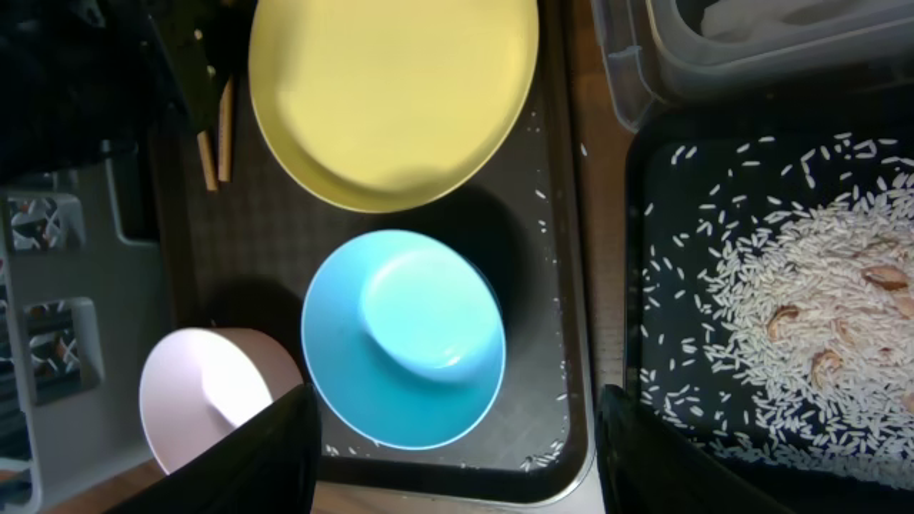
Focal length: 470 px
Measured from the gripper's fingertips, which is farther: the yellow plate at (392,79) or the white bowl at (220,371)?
white bowl
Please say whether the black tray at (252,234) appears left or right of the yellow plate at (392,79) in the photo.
left
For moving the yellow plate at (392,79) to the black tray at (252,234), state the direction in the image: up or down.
down
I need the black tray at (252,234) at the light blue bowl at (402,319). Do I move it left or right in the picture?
right
